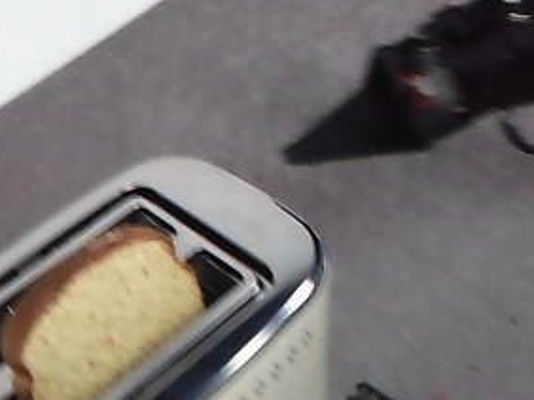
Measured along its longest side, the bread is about 10 cm.
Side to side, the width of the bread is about 6 cm.
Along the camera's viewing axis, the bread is 41 cm out.
